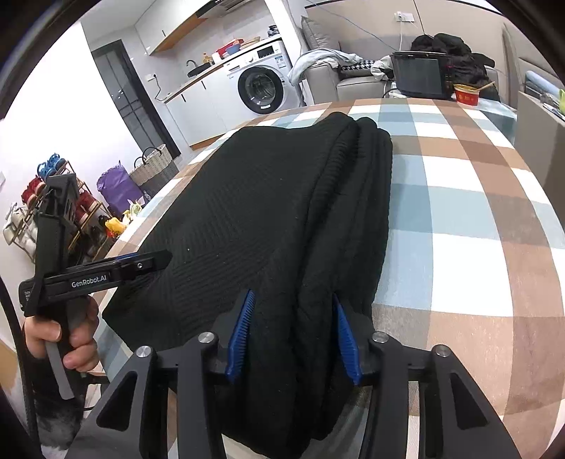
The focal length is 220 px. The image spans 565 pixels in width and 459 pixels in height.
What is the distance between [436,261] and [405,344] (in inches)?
2.65

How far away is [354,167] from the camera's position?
0.614 ft

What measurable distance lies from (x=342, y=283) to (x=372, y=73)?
1.850 meters

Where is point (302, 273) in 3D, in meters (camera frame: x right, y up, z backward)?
(0.007, -0.017, -0.127)

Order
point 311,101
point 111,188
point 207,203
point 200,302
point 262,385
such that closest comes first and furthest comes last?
point 262,385
point 200,302
point 207,203
point 111,188
point 311,101

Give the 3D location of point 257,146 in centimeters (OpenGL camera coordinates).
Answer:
(-5.3, 15.6, -31.9)

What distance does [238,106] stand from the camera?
84.41 inches

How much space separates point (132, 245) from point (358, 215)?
1.292 feet

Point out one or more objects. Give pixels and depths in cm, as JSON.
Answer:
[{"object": "black knit garment", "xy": [269, 219], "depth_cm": 20.1}]

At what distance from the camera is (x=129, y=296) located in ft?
0.623

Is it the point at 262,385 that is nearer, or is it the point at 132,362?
the point at 132,362

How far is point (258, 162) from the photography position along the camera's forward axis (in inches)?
11.18

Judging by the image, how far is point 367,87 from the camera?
1.307 meters

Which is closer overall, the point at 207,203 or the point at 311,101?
the point at 207,203

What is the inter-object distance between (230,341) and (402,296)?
111 mm

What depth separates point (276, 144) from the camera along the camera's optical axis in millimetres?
305

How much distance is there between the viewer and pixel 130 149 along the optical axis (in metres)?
1.588

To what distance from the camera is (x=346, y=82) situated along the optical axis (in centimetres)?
138.9
